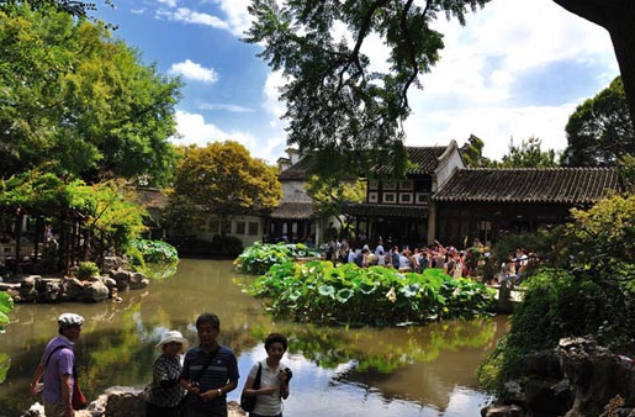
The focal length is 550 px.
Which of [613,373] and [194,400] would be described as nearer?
[194,400]

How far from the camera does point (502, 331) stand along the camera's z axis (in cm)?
1182

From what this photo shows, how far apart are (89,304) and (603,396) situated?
1212 cm

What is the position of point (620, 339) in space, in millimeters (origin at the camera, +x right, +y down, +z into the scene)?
(2577, 1116, 4771)

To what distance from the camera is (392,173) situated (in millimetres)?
8806

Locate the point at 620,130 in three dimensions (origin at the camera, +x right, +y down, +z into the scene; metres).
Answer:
(17.92, -4.63, 33.04)

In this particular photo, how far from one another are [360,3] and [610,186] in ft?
61.3

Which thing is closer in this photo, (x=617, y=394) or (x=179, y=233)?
(x=617, y=394)

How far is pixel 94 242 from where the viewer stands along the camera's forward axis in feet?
59.5

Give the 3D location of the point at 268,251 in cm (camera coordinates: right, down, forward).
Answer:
(-213, 183, 2371)

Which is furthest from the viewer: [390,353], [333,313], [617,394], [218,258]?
[218,258]

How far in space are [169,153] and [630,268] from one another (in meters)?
23.9

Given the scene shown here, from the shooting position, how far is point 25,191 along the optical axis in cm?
1381

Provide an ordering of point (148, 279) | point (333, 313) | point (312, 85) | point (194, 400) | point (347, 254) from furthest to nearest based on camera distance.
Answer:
point (347, 254) → point (148, 279) → point (333, 313) → point (312, 85) → point (194, 400)

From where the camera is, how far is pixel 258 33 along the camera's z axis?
8.20 m

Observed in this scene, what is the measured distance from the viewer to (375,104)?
8.55m

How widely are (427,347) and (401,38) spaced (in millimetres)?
5477

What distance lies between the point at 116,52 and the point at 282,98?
62.8 ft

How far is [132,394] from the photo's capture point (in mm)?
5736

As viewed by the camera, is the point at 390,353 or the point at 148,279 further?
the point at 148,279

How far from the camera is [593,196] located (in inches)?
891

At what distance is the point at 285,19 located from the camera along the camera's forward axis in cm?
828

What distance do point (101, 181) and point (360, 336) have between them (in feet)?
41.3
